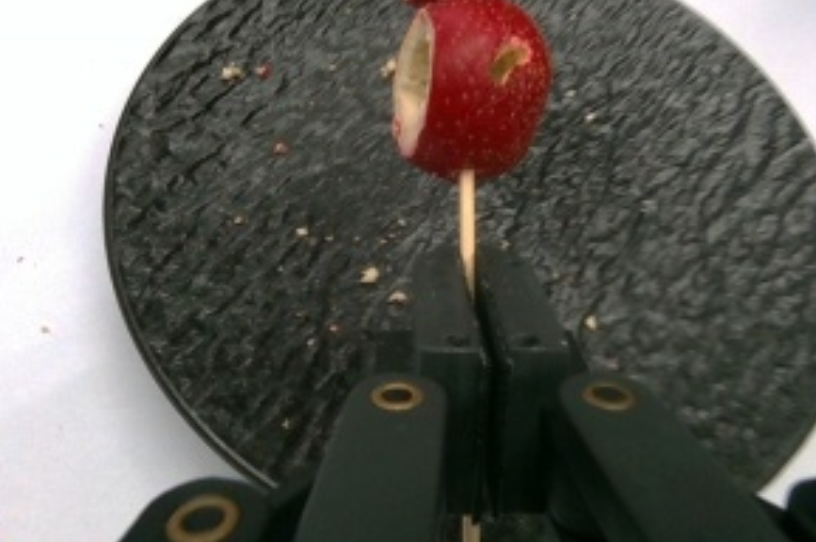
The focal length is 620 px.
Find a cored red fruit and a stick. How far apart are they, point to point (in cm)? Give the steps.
Cored red fruit: at (472, 60), depth ≈ 9.0 cm
Stick: at (467, 258), depth ≈ 10.2 cm
Gap across the image ≈ 2.9 cm
Depth gap = 10.2 - 9.0 = 1.2 cm
Straight-line distance = √(gap across the image² + depth gap²) = √(2.9² + 1.2²) = 3.1 cm
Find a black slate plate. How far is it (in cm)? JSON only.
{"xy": [664, 210], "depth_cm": 18.6}
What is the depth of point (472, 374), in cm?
7.8
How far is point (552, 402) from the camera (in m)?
0.077
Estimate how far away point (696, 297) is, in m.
0.172
